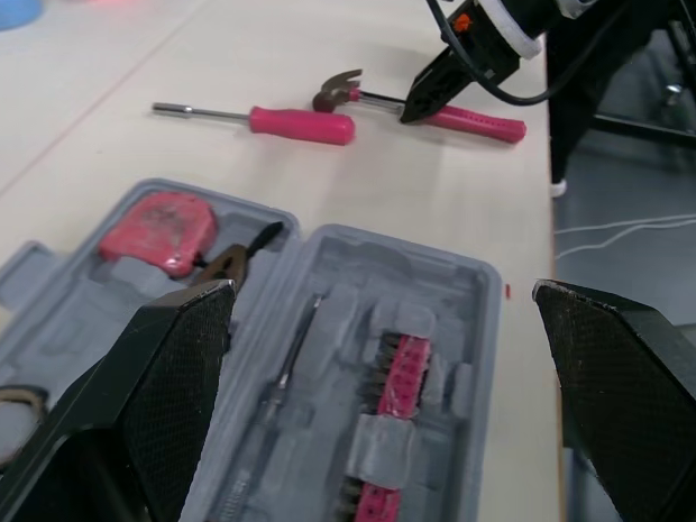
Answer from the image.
**Question:** Verify: the point at 7,411 has smaller depth from the camera than the point at 55,261.
**Answer:** Yes

**Question:** What's the camera depth reading for the point at 267,157?
**Answer:** Around 35.4cm.

**Question:** The point at 286,422 is how far from the camera?
**Answer:** Depth: 21.7cm.

**Question:** What's the distance to the point at 449,258 from the camera position?
**Answer:** About 27.6cm.

**Question:** What's the camera depth reading for the point at 368,479?
**Answer:** The camera is 19.5cm from the point at 368,479.

**Question:** does the point at 305,249 sit further than 35cm away from the lens
**Answer:** No

**Question:** Estimate, in the real 3D scene, the distance from the point at 286,422 to the point at 267,157.
**Answer:** About 21.5cm.

